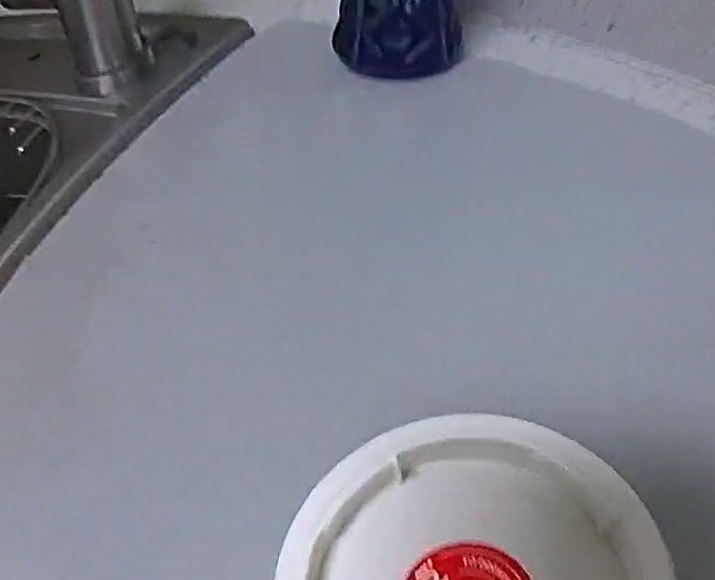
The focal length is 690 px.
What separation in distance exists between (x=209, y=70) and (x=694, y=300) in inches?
9.27

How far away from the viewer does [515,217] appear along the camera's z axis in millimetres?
232

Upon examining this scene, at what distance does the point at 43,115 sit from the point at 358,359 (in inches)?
9.24

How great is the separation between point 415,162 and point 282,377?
0.100 meters

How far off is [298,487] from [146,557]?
46 millimetres

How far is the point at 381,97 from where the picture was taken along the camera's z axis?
28.3 centimetres

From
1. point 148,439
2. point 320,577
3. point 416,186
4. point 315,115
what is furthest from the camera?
point 315,115

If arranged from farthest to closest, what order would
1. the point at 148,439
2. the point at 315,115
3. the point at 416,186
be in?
the point at 315,115 > the point at 416,186 > the point at 148,439

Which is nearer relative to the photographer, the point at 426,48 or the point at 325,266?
the point at 325,266

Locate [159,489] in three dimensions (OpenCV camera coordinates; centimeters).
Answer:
(-5.6, 5.1, 17.9)

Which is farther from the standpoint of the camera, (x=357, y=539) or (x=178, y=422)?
(x=178, y=422)

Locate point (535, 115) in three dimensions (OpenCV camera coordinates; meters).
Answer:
(0.068, -0.074, 0.270)

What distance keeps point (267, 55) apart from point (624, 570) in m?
0.272

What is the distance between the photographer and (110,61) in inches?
12.27

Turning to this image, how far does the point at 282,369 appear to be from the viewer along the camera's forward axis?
0.654 ft

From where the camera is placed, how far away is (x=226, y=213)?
24.4cm

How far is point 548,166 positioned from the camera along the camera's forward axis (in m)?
0.249

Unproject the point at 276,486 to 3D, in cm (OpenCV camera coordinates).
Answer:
(-2.2, 5.1, 17.6)

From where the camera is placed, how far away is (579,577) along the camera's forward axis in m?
0.143

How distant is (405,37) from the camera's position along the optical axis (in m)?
0.275

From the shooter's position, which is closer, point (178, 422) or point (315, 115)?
point (178, 422)

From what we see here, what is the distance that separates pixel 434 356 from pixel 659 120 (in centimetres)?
15.7

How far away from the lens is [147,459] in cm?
18.5
